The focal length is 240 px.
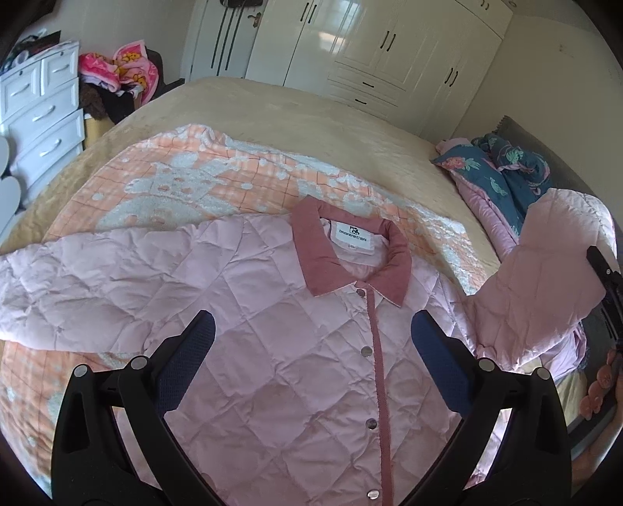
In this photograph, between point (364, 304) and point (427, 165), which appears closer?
point (364, 304)

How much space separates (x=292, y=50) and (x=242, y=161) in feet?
6.759

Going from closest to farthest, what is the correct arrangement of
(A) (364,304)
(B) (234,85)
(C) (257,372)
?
(C) (257,372) < (A) (364,304) < (B) (234,85)

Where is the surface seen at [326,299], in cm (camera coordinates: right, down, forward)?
(2.1, 7.3, 32.9)

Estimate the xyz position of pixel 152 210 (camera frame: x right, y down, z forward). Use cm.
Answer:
(-27.2, -6.4, 34.2)

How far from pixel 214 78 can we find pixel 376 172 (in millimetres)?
1105

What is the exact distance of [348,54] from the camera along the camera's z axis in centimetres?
172.3

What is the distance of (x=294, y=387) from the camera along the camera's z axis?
233mm

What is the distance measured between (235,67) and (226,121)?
2368mm

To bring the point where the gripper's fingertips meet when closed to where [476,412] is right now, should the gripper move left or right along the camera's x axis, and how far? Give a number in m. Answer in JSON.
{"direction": "right", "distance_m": 0.046}

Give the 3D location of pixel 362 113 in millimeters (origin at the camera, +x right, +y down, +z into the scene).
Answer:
(329, -860, 1346)

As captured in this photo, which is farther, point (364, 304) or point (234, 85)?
point (234, 85)

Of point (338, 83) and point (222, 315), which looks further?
point (338, 83)

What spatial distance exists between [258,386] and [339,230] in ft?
0.966

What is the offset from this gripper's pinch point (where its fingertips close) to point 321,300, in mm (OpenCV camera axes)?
(15, 38, 196)

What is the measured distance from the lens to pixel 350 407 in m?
0.234

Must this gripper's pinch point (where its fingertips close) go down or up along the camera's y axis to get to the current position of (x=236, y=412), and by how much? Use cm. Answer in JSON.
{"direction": "down", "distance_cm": 13.2}

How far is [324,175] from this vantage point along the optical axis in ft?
1.843

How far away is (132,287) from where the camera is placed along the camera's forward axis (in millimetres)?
226

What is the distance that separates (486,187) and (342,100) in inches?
72.71

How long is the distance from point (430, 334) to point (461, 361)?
2.3 centimetres

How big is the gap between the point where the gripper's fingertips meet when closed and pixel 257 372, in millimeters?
153

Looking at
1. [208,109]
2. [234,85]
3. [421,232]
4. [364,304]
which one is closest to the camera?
[364,304]

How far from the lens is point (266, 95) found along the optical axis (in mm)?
989

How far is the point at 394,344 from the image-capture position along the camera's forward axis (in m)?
0.315

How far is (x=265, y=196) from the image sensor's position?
0.461 metres

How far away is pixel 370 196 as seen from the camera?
579mm
